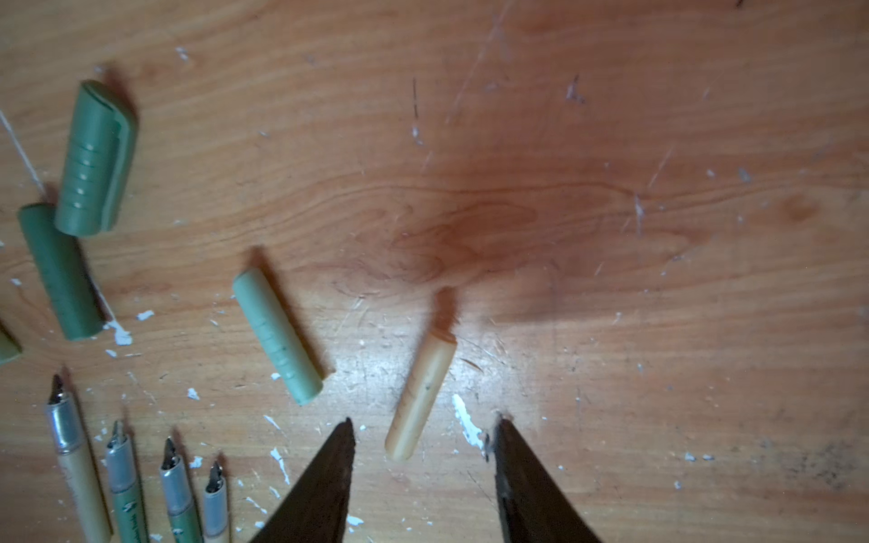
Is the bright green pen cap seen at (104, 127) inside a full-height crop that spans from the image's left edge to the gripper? yes
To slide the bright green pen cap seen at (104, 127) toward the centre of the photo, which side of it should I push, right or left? left
